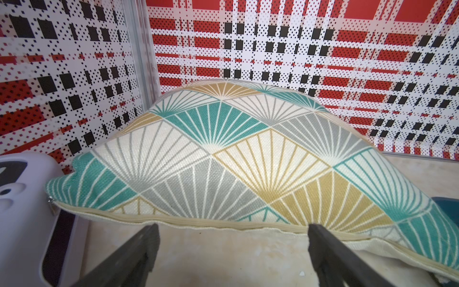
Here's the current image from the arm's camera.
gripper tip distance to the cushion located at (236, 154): 8 cm
